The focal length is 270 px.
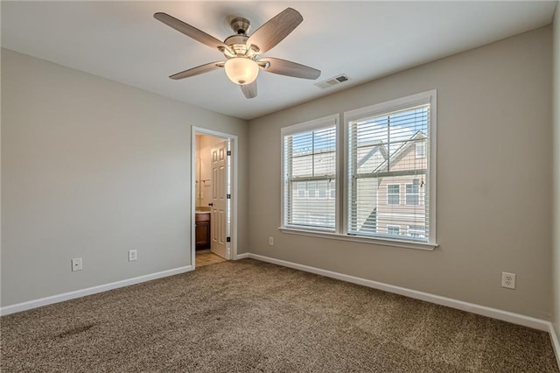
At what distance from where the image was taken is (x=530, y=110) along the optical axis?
7.27ft

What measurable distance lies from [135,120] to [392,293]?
3696 millimetres

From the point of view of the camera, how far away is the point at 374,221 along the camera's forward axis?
10.4ft

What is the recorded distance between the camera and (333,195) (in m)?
3.60

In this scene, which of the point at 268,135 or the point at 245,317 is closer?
the point at 245,317

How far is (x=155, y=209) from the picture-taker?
3.57 metres

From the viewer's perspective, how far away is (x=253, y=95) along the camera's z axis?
2.66 meters

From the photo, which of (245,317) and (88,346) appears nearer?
(88,346)

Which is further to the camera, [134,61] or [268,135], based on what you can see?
[268,135]

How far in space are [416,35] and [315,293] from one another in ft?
8.81

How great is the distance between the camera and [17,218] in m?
2.54

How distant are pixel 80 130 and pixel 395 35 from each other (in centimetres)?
331

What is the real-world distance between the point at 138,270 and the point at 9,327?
1251 mm

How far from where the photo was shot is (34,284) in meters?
2.63

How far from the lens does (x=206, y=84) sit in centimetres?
325

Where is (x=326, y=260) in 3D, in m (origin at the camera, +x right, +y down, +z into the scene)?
(0.63, 1.00, 3.62)

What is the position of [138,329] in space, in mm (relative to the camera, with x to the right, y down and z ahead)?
(-1154, 1168, 2189)

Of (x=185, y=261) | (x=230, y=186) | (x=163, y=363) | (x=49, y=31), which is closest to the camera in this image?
(x=163, y=363)

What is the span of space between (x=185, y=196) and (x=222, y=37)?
2320 mm

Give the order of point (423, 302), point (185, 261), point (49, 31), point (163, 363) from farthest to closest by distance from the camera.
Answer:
point (185, 261) → point (423, 302) → point (49, 31) → point (163, 363)

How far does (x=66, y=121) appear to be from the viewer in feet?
9.34

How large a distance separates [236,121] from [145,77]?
1.74 meters

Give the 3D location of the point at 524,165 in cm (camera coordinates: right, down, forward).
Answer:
(204, -17, 223)
